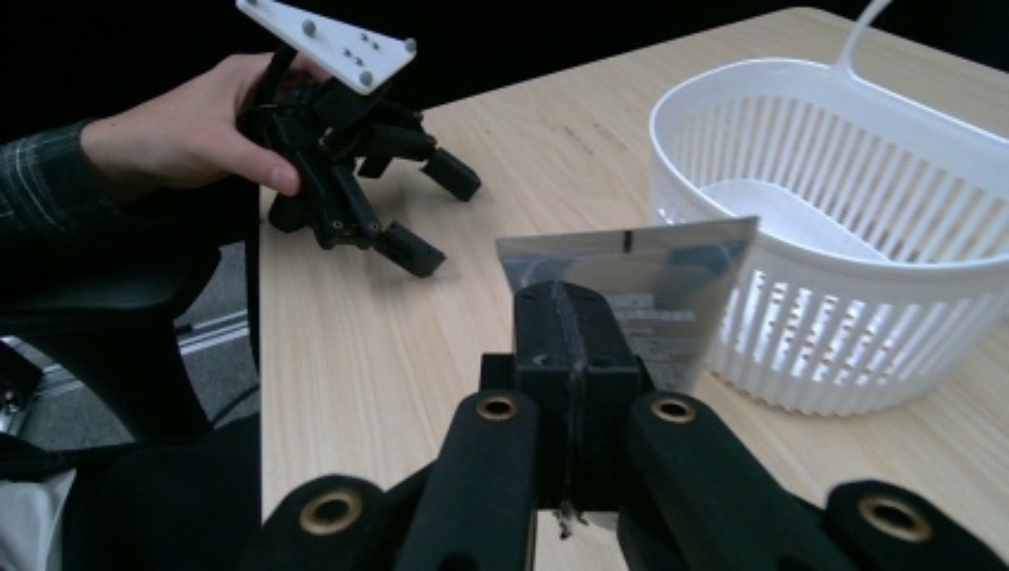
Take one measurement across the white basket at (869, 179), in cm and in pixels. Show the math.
Physical size: about 17.1 cm
Opposite edges: (776, 61), (916, 394)
Size in pixels = sqrt((916 - 776)^2 + (394 - 61)^2) = 361 px
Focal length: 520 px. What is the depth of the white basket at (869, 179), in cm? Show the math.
Distance from the camera = focal length * physical size / size in pixels = 520 * 17.1 / 361 = 24.6 cm
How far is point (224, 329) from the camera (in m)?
1.197
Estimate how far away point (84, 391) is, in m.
1.116
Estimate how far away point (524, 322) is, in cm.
9.0
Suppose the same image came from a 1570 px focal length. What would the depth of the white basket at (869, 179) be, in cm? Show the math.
Distance from the camera = focal length * physical size / size in pixels = 1570 * 17.1 / 361 = 74.4 cm
